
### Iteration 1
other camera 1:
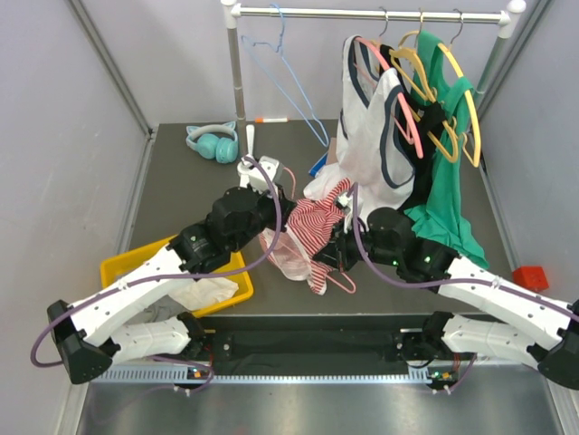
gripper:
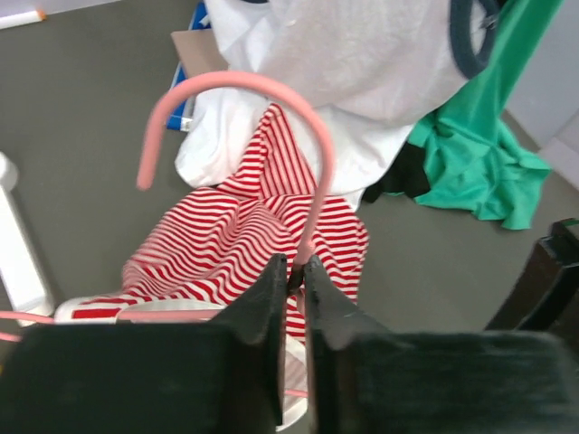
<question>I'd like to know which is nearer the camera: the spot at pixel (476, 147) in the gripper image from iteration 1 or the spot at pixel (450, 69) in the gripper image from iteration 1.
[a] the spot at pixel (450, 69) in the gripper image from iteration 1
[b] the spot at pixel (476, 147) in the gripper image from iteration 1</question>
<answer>a</answer>

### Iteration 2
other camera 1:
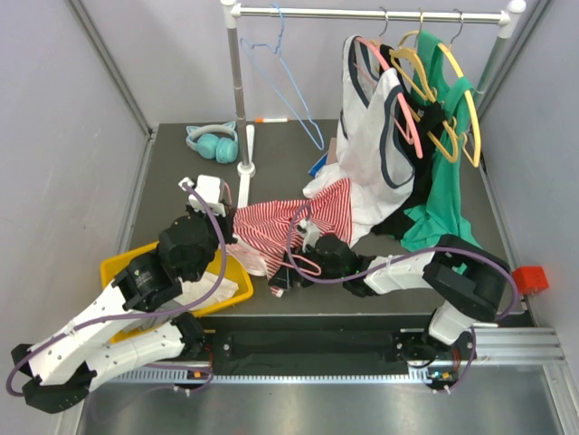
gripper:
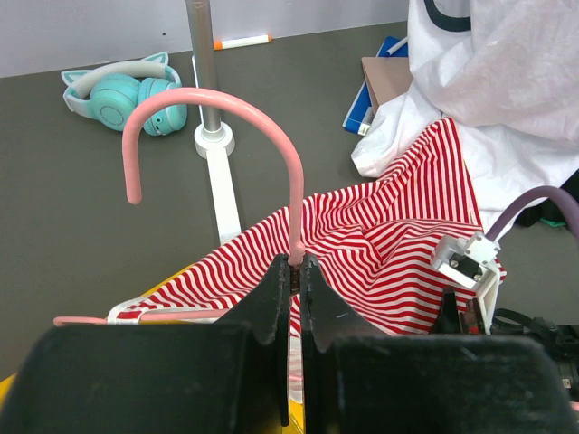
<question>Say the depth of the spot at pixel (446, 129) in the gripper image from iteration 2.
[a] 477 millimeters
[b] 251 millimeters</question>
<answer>a</answer>
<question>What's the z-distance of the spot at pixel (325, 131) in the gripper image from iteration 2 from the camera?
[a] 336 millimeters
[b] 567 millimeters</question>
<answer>b</answer>
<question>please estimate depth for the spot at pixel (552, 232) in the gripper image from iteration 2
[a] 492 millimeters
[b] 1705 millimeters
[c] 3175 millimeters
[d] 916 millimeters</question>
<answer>a</answer>
